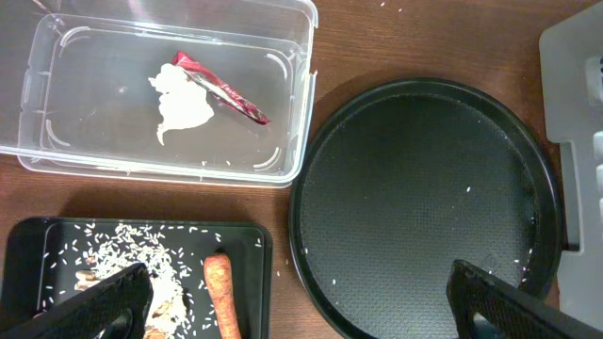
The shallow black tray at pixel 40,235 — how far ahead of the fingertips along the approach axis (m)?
0.199m forward.
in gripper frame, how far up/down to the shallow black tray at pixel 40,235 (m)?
You'd move 0.143m down.
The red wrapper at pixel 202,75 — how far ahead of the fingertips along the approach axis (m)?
0.293m forward.
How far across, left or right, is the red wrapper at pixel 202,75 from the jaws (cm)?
That's 11.5cm left.
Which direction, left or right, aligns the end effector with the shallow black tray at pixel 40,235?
Left for the shallow black tray at pixel 40,235.
